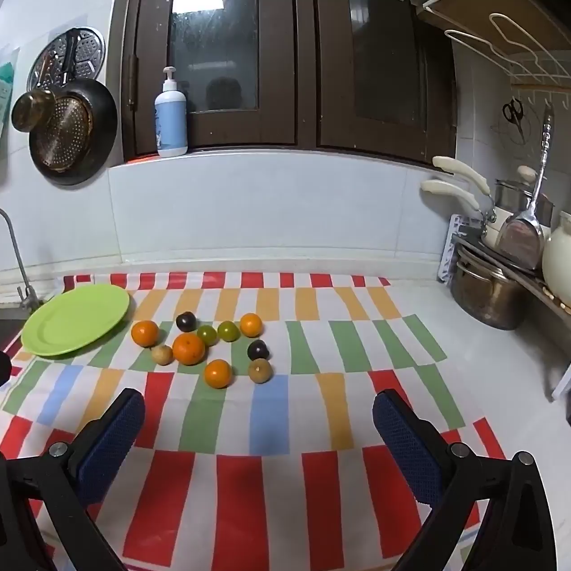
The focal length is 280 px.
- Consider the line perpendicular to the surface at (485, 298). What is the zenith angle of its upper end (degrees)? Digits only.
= 86
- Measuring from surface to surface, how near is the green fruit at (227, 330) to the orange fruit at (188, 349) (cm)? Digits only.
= 4.0
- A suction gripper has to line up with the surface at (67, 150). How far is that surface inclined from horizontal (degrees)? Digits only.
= 84
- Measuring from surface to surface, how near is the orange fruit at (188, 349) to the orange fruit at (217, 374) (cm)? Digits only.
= 2.8
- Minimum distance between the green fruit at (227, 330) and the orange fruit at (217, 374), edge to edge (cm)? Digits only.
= 6.7
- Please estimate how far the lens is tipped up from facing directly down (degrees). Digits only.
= 63
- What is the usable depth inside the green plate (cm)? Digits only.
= 1.4
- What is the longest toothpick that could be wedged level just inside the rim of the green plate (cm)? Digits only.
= 19.2
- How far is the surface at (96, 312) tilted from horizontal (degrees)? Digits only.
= 4
